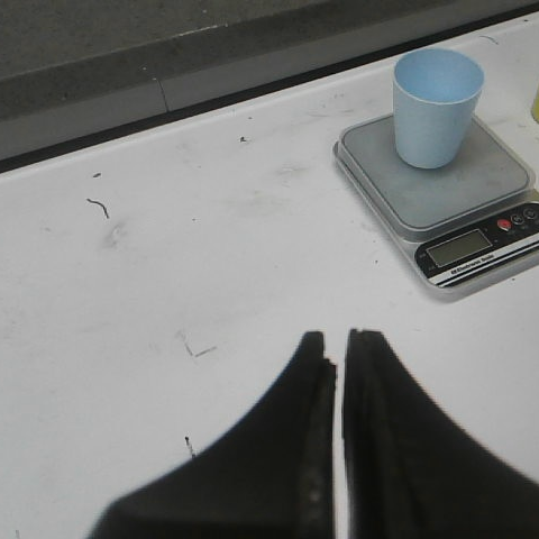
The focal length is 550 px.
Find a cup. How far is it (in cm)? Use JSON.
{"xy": [438, 81], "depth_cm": 48.6}
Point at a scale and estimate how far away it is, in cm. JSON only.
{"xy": [471, 224], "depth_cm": 48.1}
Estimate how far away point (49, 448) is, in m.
0.38
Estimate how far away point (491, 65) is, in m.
0.67
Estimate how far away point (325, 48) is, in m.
0.63
